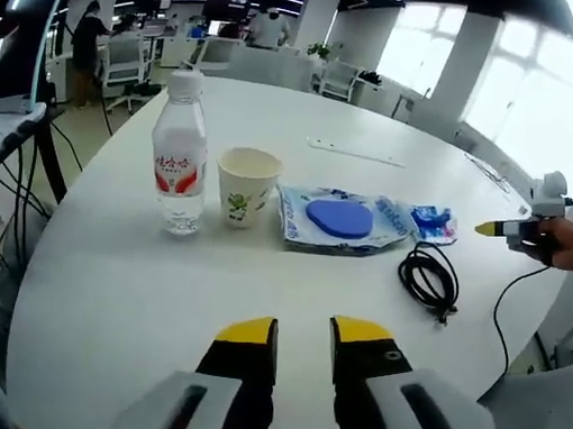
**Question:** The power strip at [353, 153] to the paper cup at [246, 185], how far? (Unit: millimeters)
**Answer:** roughly 403 mm

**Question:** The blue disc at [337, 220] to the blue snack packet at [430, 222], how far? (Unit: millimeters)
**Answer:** roughly 199 mm

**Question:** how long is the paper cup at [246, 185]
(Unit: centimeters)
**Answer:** roughly 9.8 cm

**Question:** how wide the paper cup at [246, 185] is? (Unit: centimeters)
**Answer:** roughly 5.9 cm

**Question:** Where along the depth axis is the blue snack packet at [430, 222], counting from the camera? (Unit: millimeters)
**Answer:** roughly 399 mm

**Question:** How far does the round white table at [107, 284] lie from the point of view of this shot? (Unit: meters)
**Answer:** roughly 0.170 m

